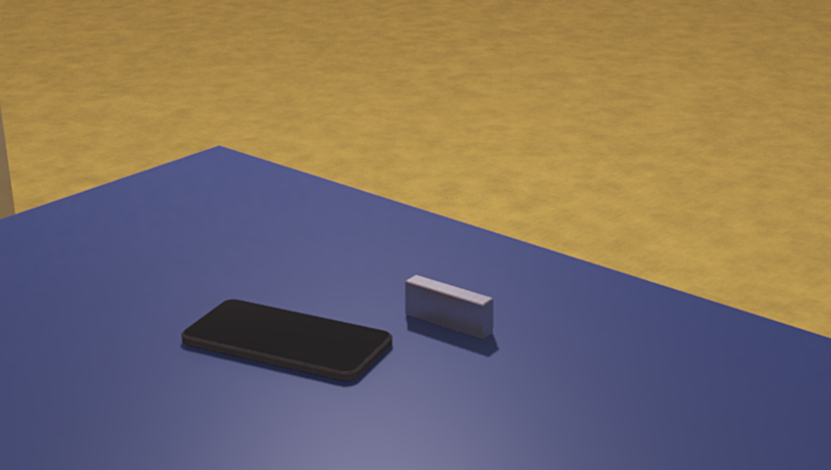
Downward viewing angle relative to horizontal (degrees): 23 deg
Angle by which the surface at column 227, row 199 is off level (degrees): 0 deg
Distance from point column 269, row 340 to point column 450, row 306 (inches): 5.3 in
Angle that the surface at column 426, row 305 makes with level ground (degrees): 90 deg
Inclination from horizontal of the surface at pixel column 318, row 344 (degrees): 0 deg
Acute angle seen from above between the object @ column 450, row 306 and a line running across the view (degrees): 36 deg
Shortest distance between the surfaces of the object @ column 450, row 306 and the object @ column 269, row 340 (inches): 1.6 in
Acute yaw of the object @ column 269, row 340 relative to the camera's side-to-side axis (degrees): 25 deg
